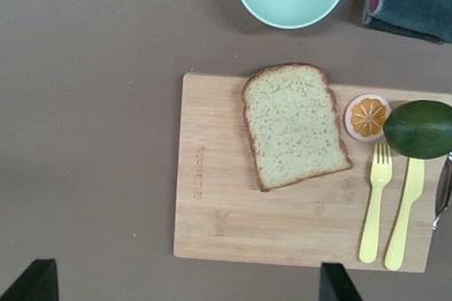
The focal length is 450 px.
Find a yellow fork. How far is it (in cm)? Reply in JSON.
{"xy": [376, 201], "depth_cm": 55.4}
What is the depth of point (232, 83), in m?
0.530
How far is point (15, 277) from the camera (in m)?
0.595
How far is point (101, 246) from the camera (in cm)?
58.5
